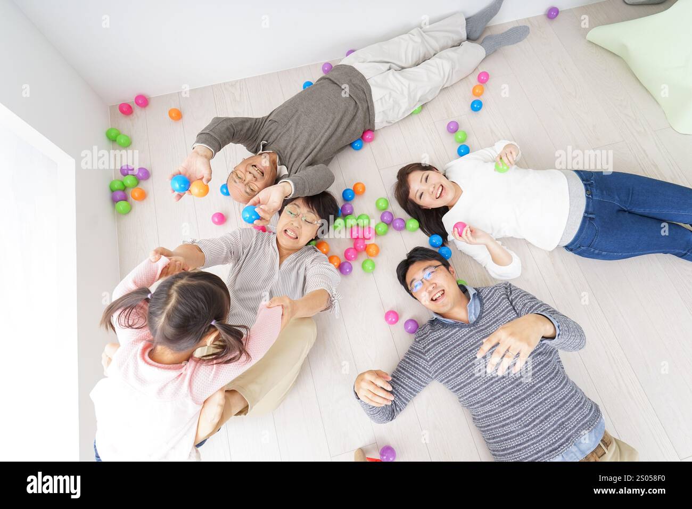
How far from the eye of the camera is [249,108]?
215cm

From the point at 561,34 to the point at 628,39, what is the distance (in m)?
0.31

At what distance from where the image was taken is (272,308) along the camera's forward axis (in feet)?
4.36

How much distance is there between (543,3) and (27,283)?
8.08 feet

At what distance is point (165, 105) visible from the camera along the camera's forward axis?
2.18 meters

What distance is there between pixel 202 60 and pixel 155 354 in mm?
1470

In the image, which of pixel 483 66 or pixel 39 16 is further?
pixel 483 66

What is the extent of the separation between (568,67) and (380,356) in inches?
62.4

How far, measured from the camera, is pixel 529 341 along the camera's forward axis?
3.97ft

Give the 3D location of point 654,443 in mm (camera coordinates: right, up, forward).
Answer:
(1019, -625, 1501)

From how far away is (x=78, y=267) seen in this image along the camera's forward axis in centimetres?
164

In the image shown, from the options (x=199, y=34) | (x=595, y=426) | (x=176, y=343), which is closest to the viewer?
(x=176, y=343)

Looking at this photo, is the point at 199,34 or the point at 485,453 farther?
the point at 199,34

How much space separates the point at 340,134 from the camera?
75.4 inches

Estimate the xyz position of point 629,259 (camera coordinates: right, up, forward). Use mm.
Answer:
(1098, -20, 1757)

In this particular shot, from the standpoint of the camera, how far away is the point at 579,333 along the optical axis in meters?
1.34

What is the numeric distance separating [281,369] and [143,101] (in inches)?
57.5

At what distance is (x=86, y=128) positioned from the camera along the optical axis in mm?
1935

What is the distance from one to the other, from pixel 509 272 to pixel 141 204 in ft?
5.13

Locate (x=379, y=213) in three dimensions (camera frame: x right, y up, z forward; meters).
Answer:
(0.14, 0.18, 1.94)

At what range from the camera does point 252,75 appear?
2209 millimetres

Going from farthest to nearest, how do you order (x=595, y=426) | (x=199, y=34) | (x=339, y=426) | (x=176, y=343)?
(x=199, y=34)
(x=339, y=426)
(x=595, y=426)
(x=176, y=343)
